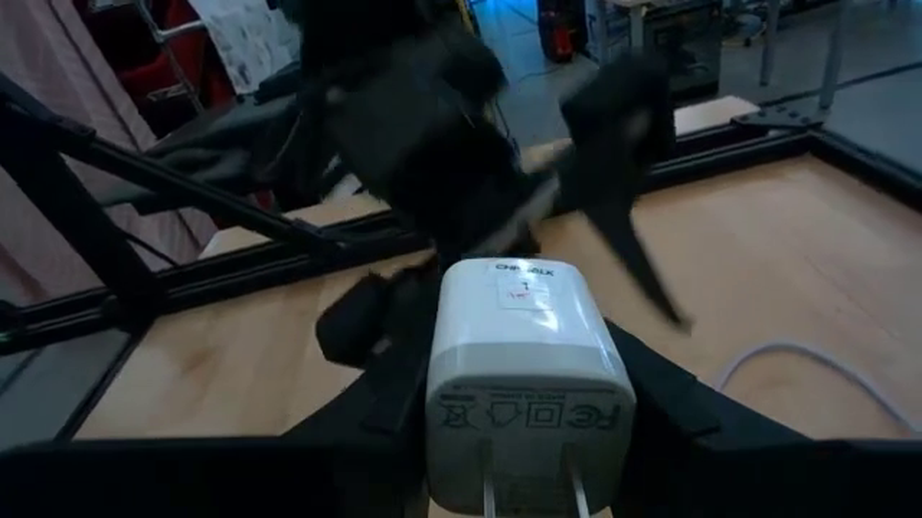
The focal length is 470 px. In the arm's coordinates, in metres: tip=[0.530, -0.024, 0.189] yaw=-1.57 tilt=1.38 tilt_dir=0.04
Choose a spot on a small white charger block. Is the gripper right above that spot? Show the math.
Small white charger block: at (529, 390)
Going straight down, the gripper lands at: (510, 339)
Offset right in the picture: about 0.004 m
Offset up in the picture: about -0.036 m
Picture right, in the arm's axes = (cos(yaw), sin(yaw)) = (cos(-1.57), sin(-1.57)) = (0.001, -1.000)
Picture up, in the arm's axes = (-sin(yaw), cos(yaw)) = (1.000, 0.001)
Move = offset right * picture right + offset up * picture up = 0.004 * (0.001, -1.000) + (-0.036) * (1.000, 0.001) = (-0.036, -0.004) m
Target = tip + move = (0.530, -0.024) + (-0.036, -0.004) = (0.494, -0.028) m
Length of the move = sqrt((-0.036)^2 + (-0.004)^2) = 0.036 m
Lined up (within 0.02 m)? 0.036 >= 0.02, so no
